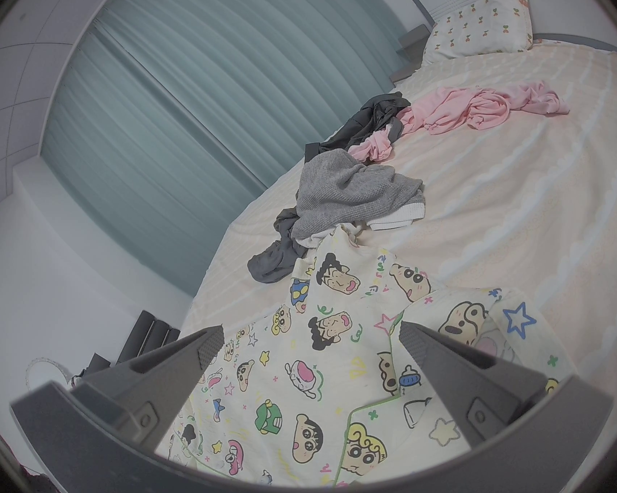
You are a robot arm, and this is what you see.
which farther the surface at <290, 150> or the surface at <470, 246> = surface at <290, 150>
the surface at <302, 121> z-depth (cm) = 117.2
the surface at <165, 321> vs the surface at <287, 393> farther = surface at <165, 321>
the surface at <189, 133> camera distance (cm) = 111.2
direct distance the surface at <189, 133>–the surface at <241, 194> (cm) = 63.6
